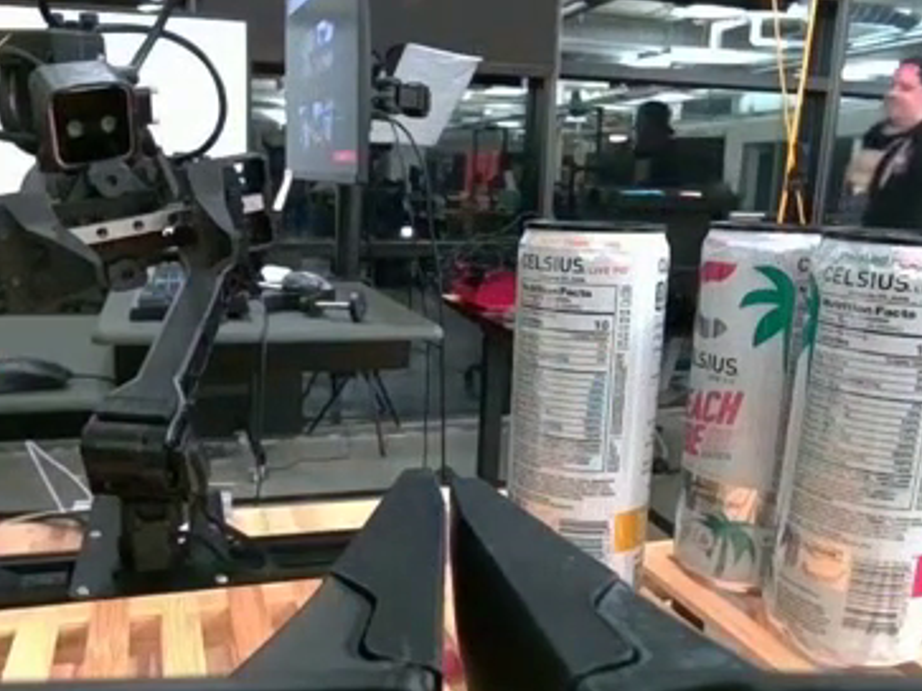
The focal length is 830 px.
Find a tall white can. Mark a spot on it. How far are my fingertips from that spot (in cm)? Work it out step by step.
Where the fingertips would meet: at (465, 502), depth ≈ 10.9 cm
Tall white can: at (758, 252), depth ≈ 33.3 cm
Forward = object depth − fingertip depth = 33.3 − 10.9 = 22.4 cm
Right of the fingertips ≈ 14.1 cm
Down from the fingertips ≈ -6.3 cm
Straight-line distance = √(forward² + right² + down²) = √(22.4² + 14.1² + (-6.3)²) = 27.2 cm
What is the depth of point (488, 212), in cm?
347.2
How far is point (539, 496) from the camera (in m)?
0.32
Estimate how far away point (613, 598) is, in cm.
7.1
